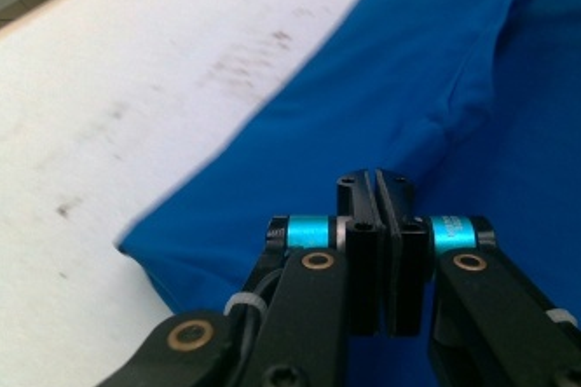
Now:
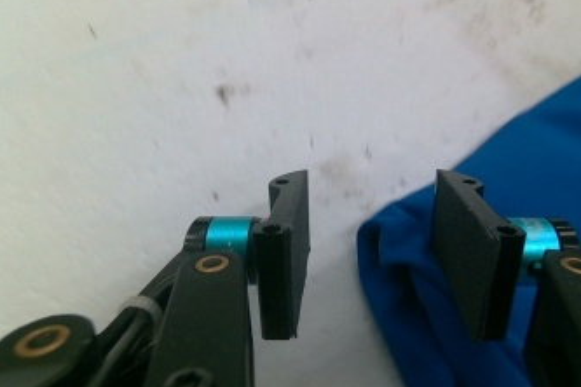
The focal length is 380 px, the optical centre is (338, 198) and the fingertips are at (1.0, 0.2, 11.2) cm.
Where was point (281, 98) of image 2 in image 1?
[102, 195]
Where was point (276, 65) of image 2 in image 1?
[97, 175]
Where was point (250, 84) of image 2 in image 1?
[80, 196]
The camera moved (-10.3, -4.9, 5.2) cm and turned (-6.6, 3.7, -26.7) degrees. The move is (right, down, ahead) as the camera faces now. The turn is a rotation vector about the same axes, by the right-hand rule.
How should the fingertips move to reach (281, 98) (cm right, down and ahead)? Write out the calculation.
Same point in image 1: (102, 195)
Lens distortion: small
With the camera's turn undone = (102, 195) rotated by (6.6, -3.7, 26.7) degrees = (100, 32)
Disparity in x = 100 - 281 = -181 px
Pixels from centre = 100 - 338 = -238 px
Depth = (focal length × move right - pixels from centre × move ahead) / disparity = (380 × (-10.3) - (-238) × 5.2) / (-181) = (-3914 - (-1237.6)) / (-181) = -2676.4 / (-181) = 14.8 cm
Right of the camera = (x - centre x) × depth / focal length = (281 - 338) × 14.8 / 380 = -2.2 cm
Down from the camera = (y - centre y) × depth / focal length = (98 - 198) × 14.8 / 380 = -3.9 cm
From the fingertips = (right, down, depth) - fingertips = (-2.2, -3.9, 14.8) - (1.0, 0.2, 11.2) = (-3.2, -4.1, 3.6) cm
Would closing now pinch that exact spot? no
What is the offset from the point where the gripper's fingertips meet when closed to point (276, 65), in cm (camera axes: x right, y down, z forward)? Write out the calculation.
Same point in image 1: (97, 175)
Lens distortion: small
With the camera's turn undone = (97, 175) rotated by (6.6, -3.7, 26.7) degrees = (103, 10)
Disparity in x = 103 - 276 = -173 px
Pixels from centre = 103 - 338 = -235 px
Depth = (focal length × move right - pixels from centre × move ahead) / disparity = (380 × (-10.3) - (-235) × 5.2) / (-173) = (-3914 - (-1222)) / (-173) = -2692 / (-173) = 15.6 cm
Right of the camera = (x - centre x) × depth / focal length = (276 - 338) × 15.6 / 380 = -2.5 cm
Down from the camera = (y - centre y) × depth / focal length = (65 - 198) × 15.6 / 380 = -5.5 cm
From the fingertips = (right, down, depth) - fingertips = (-2.5, -5.5, 15.6) - (1.0, 0.2, 11.2) = (-3.5, -5.7, 4.4) cm
Would closing now pinch that exact spot? no
